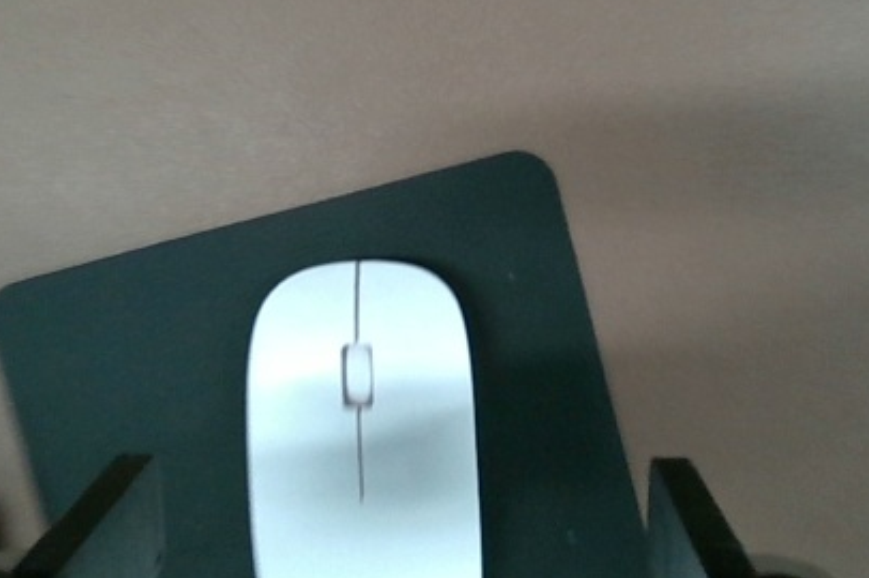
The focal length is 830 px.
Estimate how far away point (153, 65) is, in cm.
22.7
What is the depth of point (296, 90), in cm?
22.7
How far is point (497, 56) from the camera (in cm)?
22.6
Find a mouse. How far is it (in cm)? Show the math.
Position in the image: (360, 431)
Edge pixels: (249, 478), (475, 468)
Apparent span = sqrt((475 - 249)^2 + (478 - 468)^2) = 226 px
True span ≈ 5.6 cm
Depth = focal length * true span / apparent span = 830 * 5.6 / 226 = 20.6 cm
